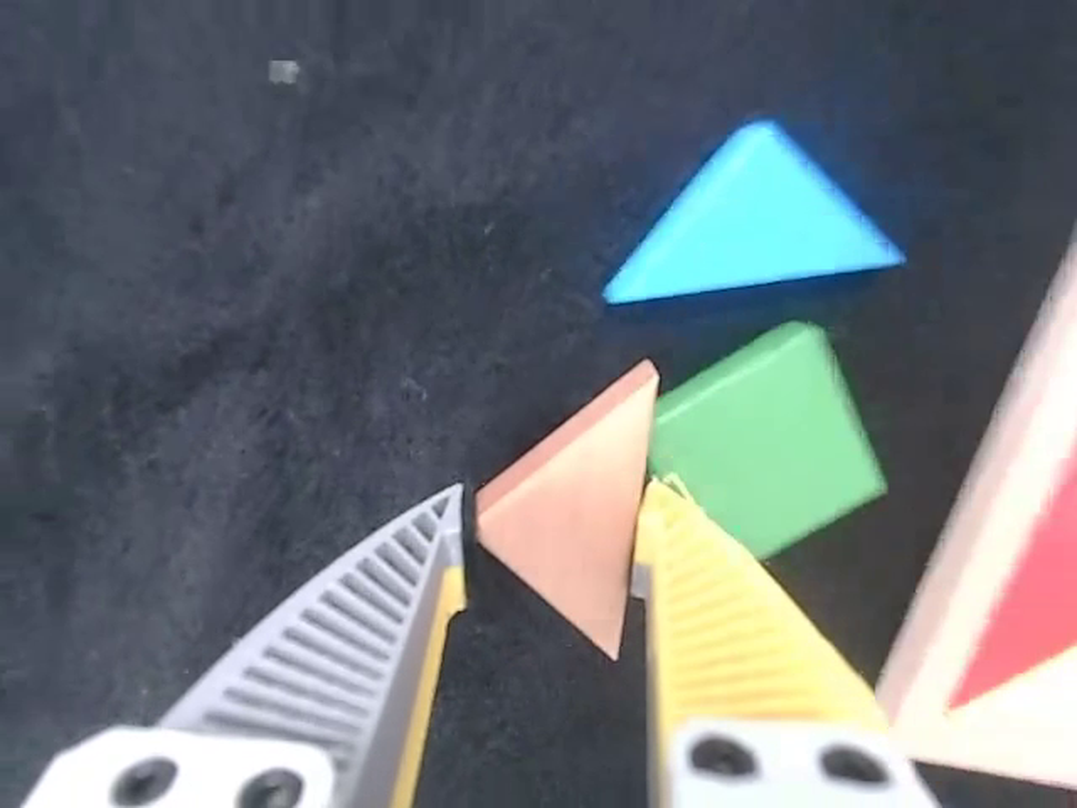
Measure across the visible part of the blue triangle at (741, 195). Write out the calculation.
True size ≈ 2.5 cm
Opposite edges: (733, 134), (755, 285)
Size in the image = √((755 - 733)² + (285 - 134)²) = 153 px
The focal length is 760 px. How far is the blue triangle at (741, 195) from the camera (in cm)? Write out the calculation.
Depth = focal length × true size / size in the image = 760 × 2.5 / 153 = 12.4 cm
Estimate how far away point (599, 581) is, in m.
0.125
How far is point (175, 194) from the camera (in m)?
0.123
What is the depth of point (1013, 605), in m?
0.154
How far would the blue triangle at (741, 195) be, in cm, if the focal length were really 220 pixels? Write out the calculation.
Depth = focal length × true size / size in the image = 220 × 2.5 / 153 = 3.6 cm
